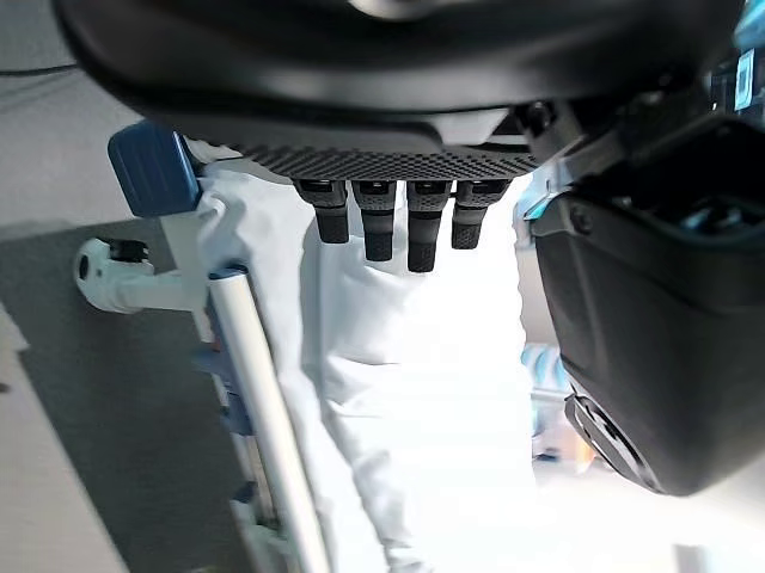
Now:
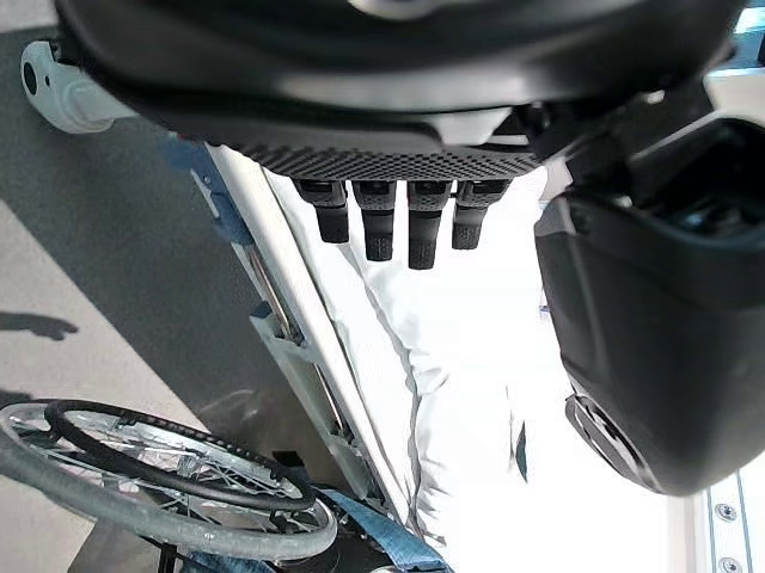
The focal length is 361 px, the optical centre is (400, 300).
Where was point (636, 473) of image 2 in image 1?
on the gripper
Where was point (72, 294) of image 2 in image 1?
[58, 456]
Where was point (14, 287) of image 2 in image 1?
[8, 449]
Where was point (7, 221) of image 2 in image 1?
[21, 386]
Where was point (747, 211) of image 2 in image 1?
on the gripper
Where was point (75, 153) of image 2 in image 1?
[102, 325]
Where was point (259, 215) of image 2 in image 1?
[267, 424]
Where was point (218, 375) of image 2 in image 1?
[180, 546]
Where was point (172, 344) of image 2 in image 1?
[141, 509]
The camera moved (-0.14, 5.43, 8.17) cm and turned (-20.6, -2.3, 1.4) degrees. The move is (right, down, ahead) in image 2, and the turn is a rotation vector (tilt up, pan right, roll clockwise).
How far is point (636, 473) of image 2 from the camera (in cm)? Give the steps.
Same point in image 1: it moves with the camera, so can't triangulate
Depth by eye: about 6.8 cm
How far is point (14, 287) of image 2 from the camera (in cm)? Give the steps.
Same point in image 1: (8, 449)
Lens distortion: too large to triangulate
Depth by eye: about 53.7 cm
